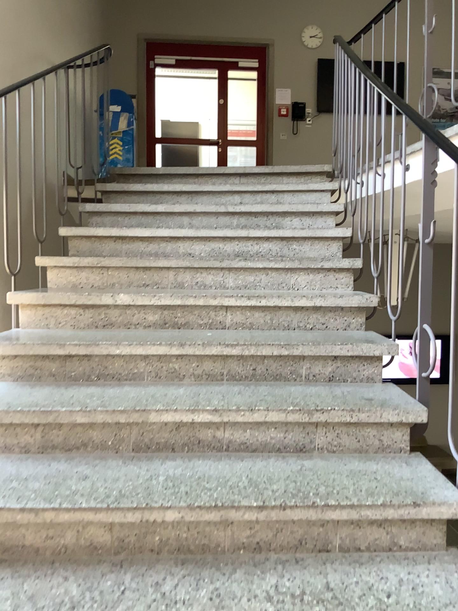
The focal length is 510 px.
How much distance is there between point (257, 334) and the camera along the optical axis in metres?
2.09

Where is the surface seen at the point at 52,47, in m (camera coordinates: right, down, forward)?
(-1.31, -1.87, 3.79)

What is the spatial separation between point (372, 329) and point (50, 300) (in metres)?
1.40

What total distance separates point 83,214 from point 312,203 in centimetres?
140

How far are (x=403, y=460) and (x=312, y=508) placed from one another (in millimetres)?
438

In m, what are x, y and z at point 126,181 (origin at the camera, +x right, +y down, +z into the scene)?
(-0.71, -0.82, 3.55)

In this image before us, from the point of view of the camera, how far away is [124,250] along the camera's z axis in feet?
9.32

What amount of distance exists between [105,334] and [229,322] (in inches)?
20.5

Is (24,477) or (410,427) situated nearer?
(24,477)

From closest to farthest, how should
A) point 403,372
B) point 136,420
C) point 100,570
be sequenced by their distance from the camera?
1. point 100,570
2. point 136,420
3. point 403,372

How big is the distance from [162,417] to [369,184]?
1451mm

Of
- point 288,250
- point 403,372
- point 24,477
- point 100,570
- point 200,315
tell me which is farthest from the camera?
point 288,250

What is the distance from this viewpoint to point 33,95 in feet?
10.3

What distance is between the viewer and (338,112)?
2.98 meters

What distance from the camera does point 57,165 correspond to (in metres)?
3.83

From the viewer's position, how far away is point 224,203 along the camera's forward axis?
3.16m

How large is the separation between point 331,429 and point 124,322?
3.29 ft

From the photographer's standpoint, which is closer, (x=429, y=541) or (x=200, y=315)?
(x=429, y=541)

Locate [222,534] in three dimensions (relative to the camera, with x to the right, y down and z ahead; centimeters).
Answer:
(-2, 64, 138)

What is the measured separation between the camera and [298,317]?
220 centimetres

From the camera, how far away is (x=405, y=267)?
1905mm

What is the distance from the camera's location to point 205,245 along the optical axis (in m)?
2.80

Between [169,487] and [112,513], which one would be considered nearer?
[112,513]
